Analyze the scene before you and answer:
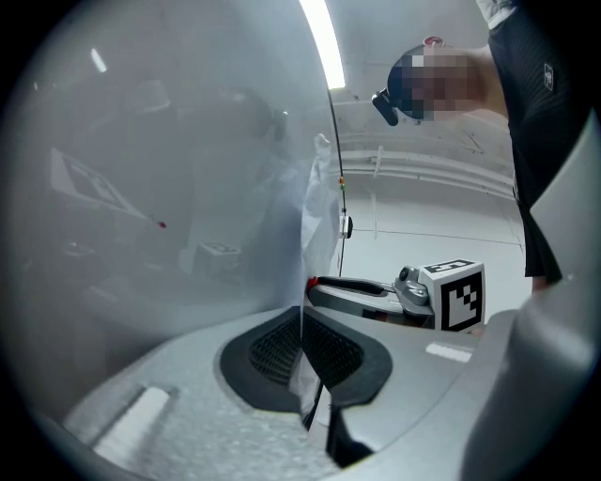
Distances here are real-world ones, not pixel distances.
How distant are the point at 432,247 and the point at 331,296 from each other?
1.855 m

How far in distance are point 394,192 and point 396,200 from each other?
0.552 feet

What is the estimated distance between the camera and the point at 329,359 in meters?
0.073

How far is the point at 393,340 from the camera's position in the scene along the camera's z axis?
0.178 feet

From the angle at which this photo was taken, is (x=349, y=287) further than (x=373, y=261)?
No

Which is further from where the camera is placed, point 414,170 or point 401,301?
point 414,170

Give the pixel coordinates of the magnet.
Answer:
(312, 282)

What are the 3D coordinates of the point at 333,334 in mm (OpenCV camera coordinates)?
(19, 54, 70)

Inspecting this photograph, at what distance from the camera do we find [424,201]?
5.153 feet

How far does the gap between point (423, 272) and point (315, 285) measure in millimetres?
125

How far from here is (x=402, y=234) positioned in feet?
4.800

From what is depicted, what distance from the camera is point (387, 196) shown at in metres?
1.782

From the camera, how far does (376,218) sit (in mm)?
1665

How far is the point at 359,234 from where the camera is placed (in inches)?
63.73

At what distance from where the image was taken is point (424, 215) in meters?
1.479

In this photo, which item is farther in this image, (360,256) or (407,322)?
(360,256)

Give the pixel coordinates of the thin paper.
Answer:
(317,211)

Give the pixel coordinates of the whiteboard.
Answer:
(159, 178)

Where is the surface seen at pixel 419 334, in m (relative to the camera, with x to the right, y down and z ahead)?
(0.063, 0.051, 0.054)

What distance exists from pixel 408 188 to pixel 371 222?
0.906m
